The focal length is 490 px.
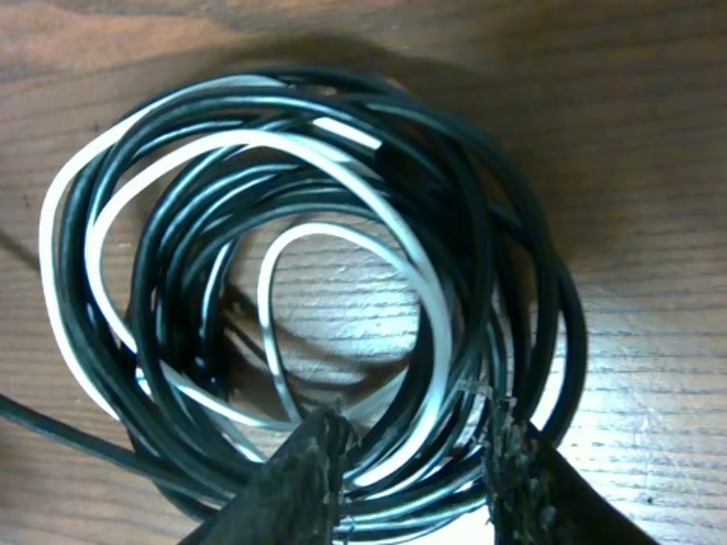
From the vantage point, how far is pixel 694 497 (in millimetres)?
121

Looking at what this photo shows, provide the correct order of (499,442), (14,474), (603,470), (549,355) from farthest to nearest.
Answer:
1. (14,474)
2. (603,470)
3. (549,355)
4. (499,442)

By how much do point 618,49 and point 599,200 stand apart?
34 mm

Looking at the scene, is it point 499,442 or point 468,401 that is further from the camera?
point 468,401

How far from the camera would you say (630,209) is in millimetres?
111

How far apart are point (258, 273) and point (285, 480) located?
3.40 inches

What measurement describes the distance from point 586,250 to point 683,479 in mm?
66

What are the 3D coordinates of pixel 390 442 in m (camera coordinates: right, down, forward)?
(0.006, 0.040, 0.115)

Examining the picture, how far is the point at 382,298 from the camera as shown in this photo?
13.6 centimetres

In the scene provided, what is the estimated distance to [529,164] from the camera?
11.6 cm

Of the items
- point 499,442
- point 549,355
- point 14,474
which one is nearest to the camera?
point 499,442

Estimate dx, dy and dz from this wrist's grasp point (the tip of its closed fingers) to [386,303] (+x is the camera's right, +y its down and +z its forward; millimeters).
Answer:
(-1, -26, 41)

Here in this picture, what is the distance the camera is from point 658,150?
107 mm

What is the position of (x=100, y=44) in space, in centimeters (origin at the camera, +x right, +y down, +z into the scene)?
(-7.5, -6.5, 14.6)

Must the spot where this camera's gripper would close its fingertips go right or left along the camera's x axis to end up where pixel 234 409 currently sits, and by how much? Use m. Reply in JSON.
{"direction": "left", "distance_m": 0.044}

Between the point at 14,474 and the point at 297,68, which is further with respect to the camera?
the point at 14,474

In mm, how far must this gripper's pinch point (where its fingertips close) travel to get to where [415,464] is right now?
28

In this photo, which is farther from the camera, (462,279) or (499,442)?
(462,279)

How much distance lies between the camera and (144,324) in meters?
0.134

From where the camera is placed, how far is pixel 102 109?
0.495 ft

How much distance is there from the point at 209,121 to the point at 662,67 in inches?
4.19

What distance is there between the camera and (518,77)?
0.371 ft

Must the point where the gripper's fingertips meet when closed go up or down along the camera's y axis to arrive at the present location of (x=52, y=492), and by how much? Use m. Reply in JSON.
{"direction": "down", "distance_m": 0.049}

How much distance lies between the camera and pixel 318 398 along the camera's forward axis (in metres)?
0.149

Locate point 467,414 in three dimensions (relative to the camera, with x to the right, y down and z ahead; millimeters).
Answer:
(24, 33, 112)

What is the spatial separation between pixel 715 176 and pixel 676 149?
0.035 ft

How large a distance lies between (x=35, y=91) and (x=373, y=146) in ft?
0.376
